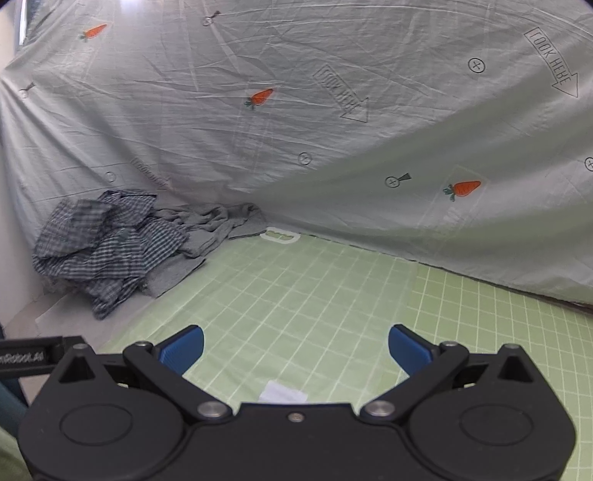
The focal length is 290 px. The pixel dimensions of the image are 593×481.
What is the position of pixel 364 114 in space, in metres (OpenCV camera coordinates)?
(0.122, -0.231, 0.478)

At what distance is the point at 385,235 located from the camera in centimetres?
56.7

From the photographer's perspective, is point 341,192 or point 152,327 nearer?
point 152,327

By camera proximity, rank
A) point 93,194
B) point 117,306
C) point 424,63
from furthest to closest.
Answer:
1. point 93,194
2. point 117,306
3. point 424,63

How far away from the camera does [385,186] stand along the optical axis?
529 millimetres

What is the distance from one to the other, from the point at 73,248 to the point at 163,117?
1.178ft

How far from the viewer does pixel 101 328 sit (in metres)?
0.41

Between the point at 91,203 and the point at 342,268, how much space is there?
514 mm

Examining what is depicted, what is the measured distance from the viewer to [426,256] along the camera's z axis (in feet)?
1.77

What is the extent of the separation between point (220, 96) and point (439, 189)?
499mm

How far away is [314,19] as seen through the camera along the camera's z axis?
0.43 meters

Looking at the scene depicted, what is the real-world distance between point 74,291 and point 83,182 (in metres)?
0.25

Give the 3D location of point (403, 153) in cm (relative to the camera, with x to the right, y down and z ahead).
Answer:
(19.2, -15.9, 47.5)

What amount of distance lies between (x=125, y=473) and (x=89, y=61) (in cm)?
74.8

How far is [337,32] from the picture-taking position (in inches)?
16.67

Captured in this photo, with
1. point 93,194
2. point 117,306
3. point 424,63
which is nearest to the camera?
point 424,63

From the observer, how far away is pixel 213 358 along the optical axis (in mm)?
374

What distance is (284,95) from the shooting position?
53.2 cm

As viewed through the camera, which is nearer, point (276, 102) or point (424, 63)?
point (424, 63)

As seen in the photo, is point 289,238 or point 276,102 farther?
point 289,238

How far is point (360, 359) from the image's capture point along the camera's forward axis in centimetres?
36.4

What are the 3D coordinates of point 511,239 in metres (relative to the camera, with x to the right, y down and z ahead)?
(0.398, -0.008, 0.423)

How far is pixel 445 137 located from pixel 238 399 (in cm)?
51.1
